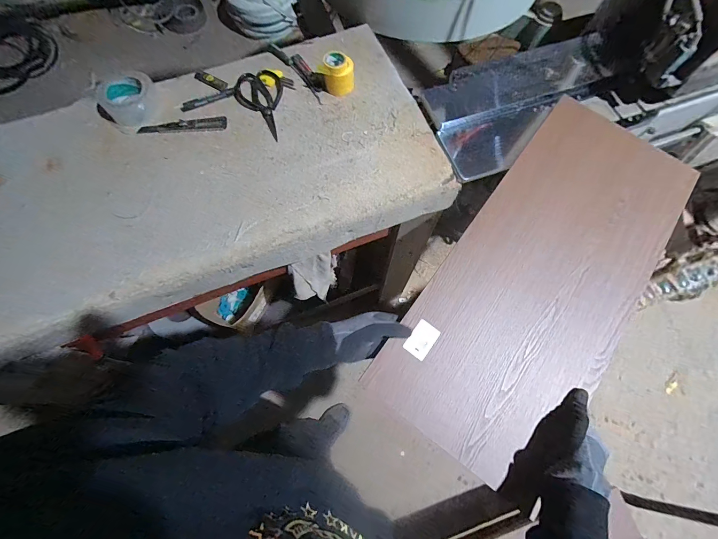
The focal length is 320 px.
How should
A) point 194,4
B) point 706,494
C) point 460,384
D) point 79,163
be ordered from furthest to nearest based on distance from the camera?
1. point 194,4
2. point 706,494
3. point 79,163
4. point 460,384

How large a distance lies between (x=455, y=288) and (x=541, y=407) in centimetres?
23.6

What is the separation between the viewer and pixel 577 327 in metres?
0.571

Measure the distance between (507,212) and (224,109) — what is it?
65.4 cm

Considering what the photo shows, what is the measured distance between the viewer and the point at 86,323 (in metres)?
0.635

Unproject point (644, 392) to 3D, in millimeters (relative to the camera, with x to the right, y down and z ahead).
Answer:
(1344, 581, 1503)

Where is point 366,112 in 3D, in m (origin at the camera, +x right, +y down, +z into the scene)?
(0.017, -0.353, 0.718)

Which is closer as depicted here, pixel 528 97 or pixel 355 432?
pixel 528 97

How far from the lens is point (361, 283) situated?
4.087 ft

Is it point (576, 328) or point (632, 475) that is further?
point (632, 475)

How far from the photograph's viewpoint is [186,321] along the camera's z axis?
118.9 cm

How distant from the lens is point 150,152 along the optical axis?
70.1cm

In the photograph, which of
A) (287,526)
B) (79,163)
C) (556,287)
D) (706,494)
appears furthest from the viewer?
(706,494)

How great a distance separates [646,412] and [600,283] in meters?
1.404

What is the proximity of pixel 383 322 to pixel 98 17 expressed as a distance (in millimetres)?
2530

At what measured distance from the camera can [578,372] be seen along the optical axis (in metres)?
0.547

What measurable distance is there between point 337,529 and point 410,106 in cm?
77.1

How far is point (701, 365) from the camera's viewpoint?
1.516 m

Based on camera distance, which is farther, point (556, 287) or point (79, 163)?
point (79, 163)

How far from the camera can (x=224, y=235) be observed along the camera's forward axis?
2.064ft

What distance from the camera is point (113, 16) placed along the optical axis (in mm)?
1852

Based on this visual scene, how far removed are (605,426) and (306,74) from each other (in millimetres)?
1854

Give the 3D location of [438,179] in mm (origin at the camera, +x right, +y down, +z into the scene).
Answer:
(166, -189, 668)
